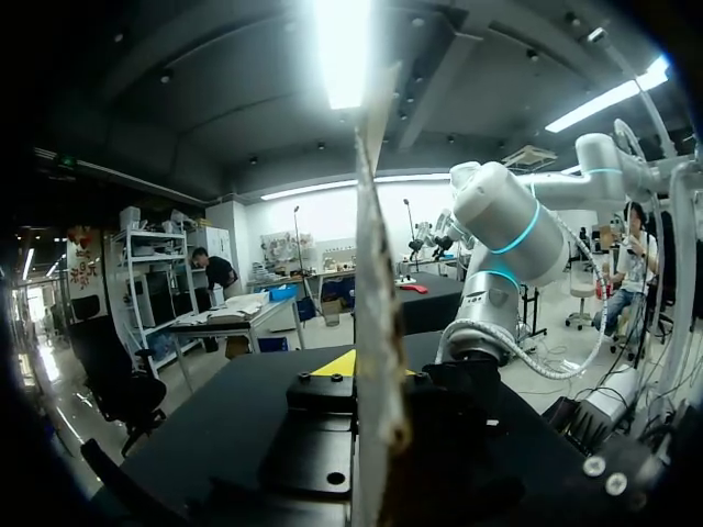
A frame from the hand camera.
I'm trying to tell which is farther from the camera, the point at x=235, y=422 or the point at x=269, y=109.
the point at x=269, y=109
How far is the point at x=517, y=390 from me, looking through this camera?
about 1127 mm
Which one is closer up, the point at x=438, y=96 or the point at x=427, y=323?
the point at x=427, y=323
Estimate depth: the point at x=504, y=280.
about 302 mm
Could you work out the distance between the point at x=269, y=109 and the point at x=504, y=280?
about 3582 mm
